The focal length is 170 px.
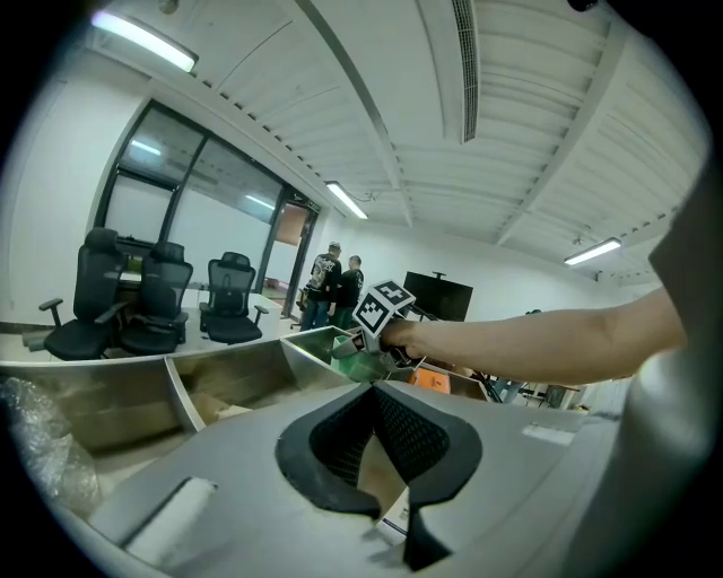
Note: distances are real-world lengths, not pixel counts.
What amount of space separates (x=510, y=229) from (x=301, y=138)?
3400 mm

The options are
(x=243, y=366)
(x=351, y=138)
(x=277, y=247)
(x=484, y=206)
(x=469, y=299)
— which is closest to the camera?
(x=243, y=366)

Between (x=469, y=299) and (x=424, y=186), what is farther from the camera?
(x=469, y=299)

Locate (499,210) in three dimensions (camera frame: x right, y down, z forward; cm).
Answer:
(205.4, -121.9, 204.4)

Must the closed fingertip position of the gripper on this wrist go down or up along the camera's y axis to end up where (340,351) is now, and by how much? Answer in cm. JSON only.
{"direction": "down", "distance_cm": 7.1}

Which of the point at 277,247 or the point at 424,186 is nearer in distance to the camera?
the point at 424,186

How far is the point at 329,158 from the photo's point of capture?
85.20 inches

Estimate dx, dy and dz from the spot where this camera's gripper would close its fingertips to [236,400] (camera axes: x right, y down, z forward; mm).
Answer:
(-218, 128, 104)

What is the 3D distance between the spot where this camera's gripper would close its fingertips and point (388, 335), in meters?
0.188

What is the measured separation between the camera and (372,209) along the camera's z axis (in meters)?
3.645

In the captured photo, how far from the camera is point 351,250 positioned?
3.913m

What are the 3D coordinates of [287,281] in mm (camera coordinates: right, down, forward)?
(-1652, -197, 3498)

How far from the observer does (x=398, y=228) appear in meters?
3.560

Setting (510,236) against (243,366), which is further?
(510,236)

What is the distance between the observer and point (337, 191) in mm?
2245

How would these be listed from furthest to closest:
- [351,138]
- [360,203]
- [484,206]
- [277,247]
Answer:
[360,203] > [277,247] > [484,206] > [351,138]

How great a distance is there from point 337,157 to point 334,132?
508 millimetres

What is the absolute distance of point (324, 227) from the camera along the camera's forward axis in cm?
343.1

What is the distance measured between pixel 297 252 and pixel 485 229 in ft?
12.639

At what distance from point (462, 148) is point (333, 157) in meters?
1.738

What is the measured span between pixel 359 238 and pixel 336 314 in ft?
6.440

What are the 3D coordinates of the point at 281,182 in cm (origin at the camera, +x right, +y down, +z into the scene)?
(-148.1, -196.0, 260.1)

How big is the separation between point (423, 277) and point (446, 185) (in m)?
1.532

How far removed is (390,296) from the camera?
0.287 metres

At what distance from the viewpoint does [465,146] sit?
50.42 inches

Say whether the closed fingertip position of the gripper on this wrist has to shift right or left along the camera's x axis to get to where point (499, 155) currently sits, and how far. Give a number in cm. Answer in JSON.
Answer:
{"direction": "right", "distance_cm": 137.6}

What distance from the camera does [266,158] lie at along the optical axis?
2.000 metres
